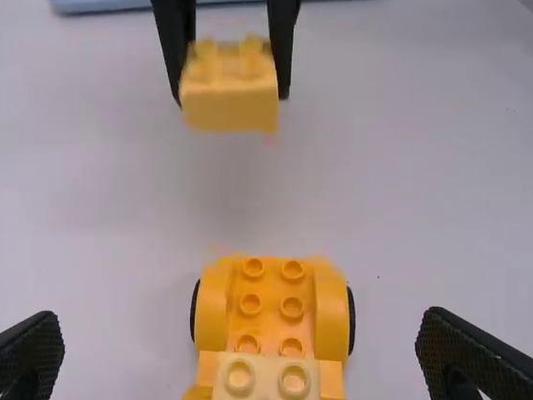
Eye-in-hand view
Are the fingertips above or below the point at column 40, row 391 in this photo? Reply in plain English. In the photo, the fingertips are above the point at column 40, row 391.
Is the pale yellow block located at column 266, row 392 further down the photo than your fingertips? Yes.
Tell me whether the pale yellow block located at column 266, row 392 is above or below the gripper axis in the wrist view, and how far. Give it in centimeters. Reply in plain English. Nudge it 2.7 centimeters down.
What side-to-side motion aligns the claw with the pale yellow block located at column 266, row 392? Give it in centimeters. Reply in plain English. Roughly 0.8 centimeters to the right for the pale yellow block located at column 266, row 392.
